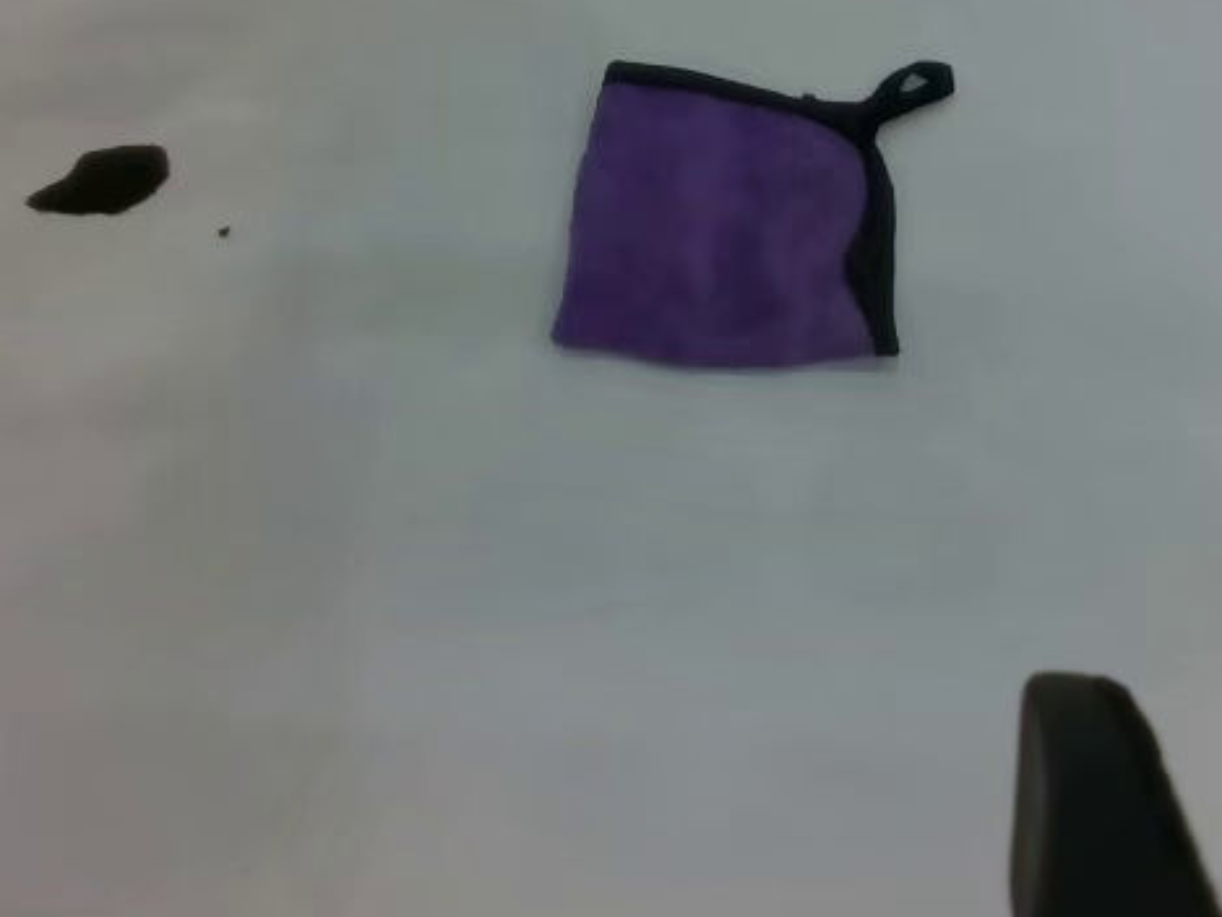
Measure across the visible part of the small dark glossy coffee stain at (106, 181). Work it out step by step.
Real size ~ 4.4 cm
Edges: (43, 188), (168, 175)
Size in the image = sqrt((168 - 43)**2 + (188 - 175)**2) = 126 px
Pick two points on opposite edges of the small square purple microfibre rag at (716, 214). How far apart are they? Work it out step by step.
Real size ~ 11.6 cm
Edges: (571, 214), (895, 214)
Size in the image = 895 - 571 = 324 px
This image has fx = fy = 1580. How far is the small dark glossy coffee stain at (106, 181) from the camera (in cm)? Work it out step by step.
Depth = focal length * real size / size in the image = 1580 * 4.4 / 126 = 55.2 cm
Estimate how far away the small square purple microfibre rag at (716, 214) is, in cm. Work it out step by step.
Depth = focal length * real size / size in the image = 1580 * 11.6 / 324 = 56.6 cm
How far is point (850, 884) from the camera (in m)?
0.455
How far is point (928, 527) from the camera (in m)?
0.510
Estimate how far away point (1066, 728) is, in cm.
11.2
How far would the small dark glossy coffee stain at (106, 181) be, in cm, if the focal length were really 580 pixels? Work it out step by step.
Depth = focal length * real size / size in the image = 580 * 4.4 / 126 = 20.3 cm
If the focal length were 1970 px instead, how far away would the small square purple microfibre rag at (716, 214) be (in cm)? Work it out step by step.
Depth = focal length * real size / size in the image = 1970 * 11.6 / 324 = 70.5 cm
